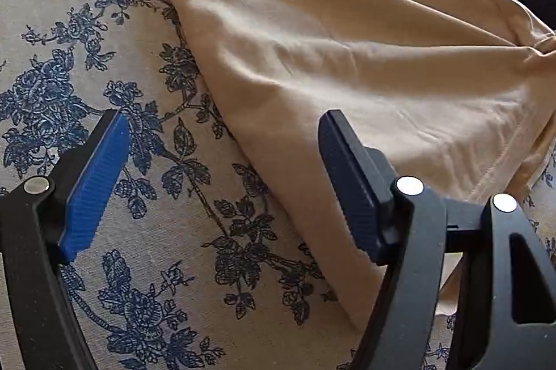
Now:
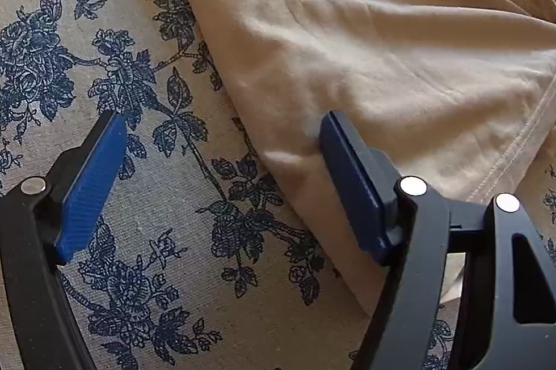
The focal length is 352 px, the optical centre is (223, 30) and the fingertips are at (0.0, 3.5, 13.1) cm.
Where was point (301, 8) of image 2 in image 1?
[292, 59]
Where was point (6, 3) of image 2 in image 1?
[20, 50]
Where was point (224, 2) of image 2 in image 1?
[223, 54]
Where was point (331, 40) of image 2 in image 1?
[319, 87]
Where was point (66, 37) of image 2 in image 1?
[79, 87]
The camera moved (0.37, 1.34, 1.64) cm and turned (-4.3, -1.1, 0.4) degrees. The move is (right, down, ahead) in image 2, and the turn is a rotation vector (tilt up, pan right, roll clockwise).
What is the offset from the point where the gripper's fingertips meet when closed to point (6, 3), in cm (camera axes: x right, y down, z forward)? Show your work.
Same point in image 1: (20, 50)
Lens distortion: too large to triangulate
Estimated depth: about 16.0 cm
Right of the camera: about -11.5 cm
Down from the camera: about -1.4 cm
Offset = (right, down, depth) - fingertips = (-11.5, -1.4, 16.0) - (0.0, 3.5, 13.1) = (-11.5, -4.9, 2.9) cm
Would closing now pinch that exact spot? no
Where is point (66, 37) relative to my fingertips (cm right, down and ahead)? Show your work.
Same point in image 1: (79, 87)
Lens distortion: too large to triangulate
Estimated depth: about 15.1 cm
Right of the camera: about -7.3 cm
Down from the camera: about 0.3 cm
Offset = (right, down, depth) - fingertips = (-7.3, 0.3, 15.1) - (0.0, 3.5, 13.1) = (-7.3, -3.2, 2.0) cm
Would closing now pinch that exact spot? no
